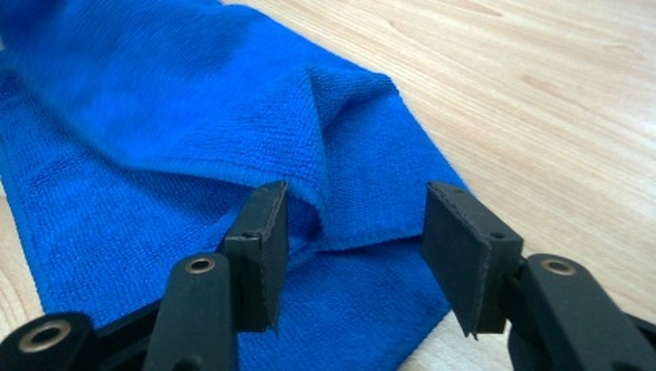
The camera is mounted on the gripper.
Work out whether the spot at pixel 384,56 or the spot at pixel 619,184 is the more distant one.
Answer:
the spot at pixel 384,56
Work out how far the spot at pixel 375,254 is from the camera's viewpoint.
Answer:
around 12.1 cm
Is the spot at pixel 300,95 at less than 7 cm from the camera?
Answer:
no
